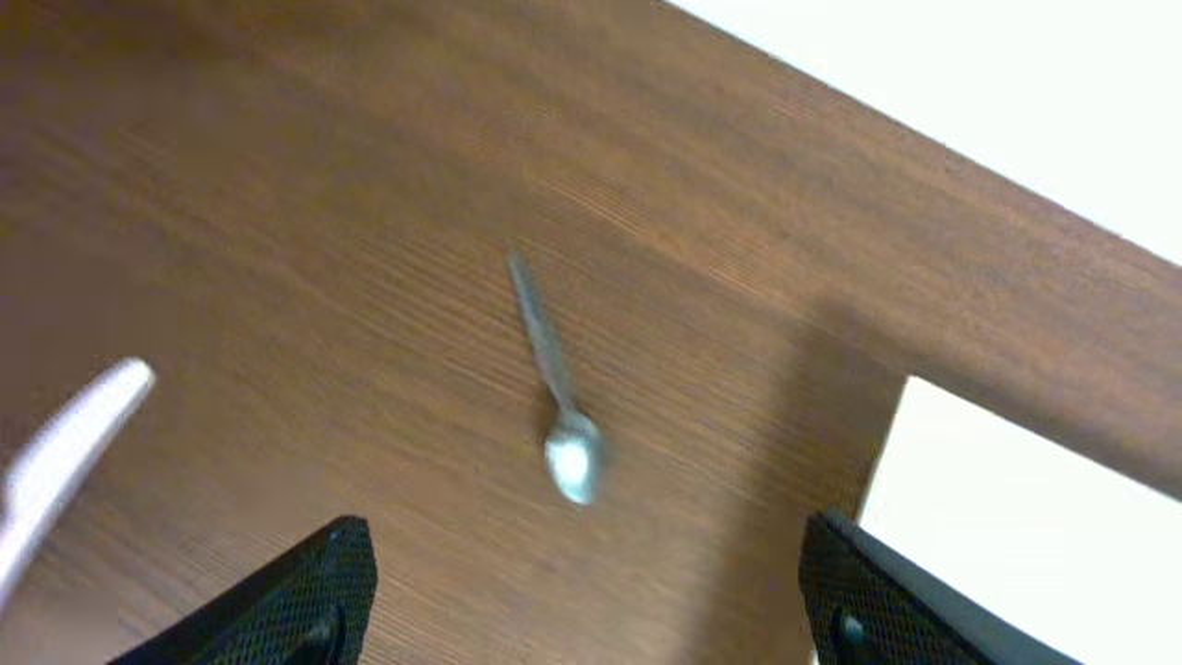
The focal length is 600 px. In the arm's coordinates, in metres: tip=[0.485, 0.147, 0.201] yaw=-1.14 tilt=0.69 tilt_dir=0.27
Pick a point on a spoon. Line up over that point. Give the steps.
Spoon: pixel (573, 457)
Going straight down, the gripper lands at: (535, 492)
Offset right in the picture: about 0.017 m
Offset up in the picture: about 0.016 m
Picture right, in the arm's axes = (cos(yaw), sin(yaw)) = (cos(-1.14), sin(-1.14)) = (0.418, -0.909)
Picture up, in the arm's axes = (-sin(yaw), cos(yaw)) = (0.909, 0.418)
Move = offset right * picture right + offset up * picture up = 0.017 * (0.418, -0.909) + 0.016 * (0.909, 0.418) = (0.022, -0.009) m
New position = tip + move = (0.485, 0.147) + (0.022, -0.009) = (0.507, 0.138) m
Distance to move = sqrt(0.022^2 + (-0.009)^2) = 0.024 m
Lined up before the move (within 0.02 m)? 0.024 >= 0.02, so no
